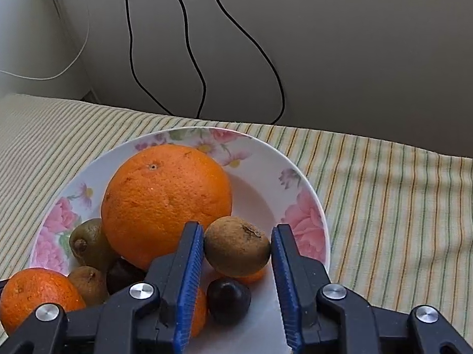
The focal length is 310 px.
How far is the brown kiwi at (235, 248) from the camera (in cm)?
12.4
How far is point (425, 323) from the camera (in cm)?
5.9
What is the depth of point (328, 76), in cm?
37.4
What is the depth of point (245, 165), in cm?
19.5
